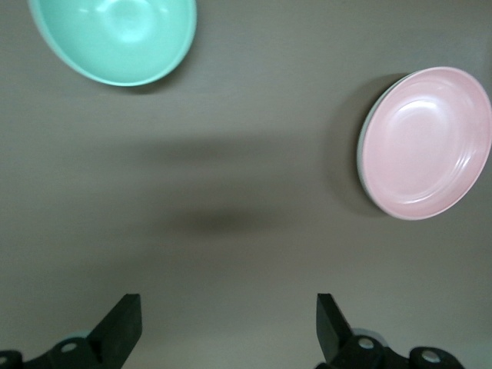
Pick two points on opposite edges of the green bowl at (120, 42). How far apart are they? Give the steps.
Real size ≈ 12.4 cm
Edges: (48, 43), (191, 43)
Size in pixels = 191 − 48 = 143 px
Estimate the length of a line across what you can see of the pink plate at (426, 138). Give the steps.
Real size ≈ 19.9 cm
Edges: (381, 208), (470, 75)
Size in pixels = √((470 − 381)² + (208 − 75)²) = 160 px
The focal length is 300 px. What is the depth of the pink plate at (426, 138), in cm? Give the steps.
Distance from the camera = focal length × real size / size in pixels = 300 × 19.9 / 160 = 37.3 cm
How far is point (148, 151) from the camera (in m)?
0.354
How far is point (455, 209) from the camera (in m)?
0.457
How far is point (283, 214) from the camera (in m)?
0.407
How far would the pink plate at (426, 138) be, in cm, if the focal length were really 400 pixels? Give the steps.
Distance from the camera = focal length × real size / size in pixels = 400 × 19.9 / 160 = 49.7 cm
